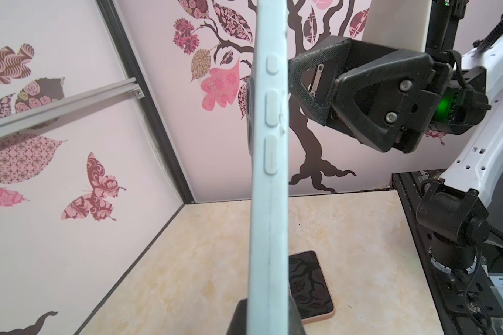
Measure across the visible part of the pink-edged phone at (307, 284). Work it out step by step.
True size: about 14.1 cm
Edges: (297, 253), (319, 320)
Apparent size = sqrt((319 - 297)^2 + (320 - 253)^2) = 71 px
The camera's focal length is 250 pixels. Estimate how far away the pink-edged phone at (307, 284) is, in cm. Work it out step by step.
Depth = focal length * true size / apparent size = 250 * 14.1 / 71 = 49.6 cm
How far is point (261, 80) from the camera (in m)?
0.076
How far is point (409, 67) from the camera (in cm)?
15.9
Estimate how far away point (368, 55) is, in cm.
19.3
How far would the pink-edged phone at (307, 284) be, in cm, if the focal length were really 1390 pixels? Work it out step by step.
Depth = focal length * true size / apparent size = 1390 * 14.1 / 71 = 276.0 cm
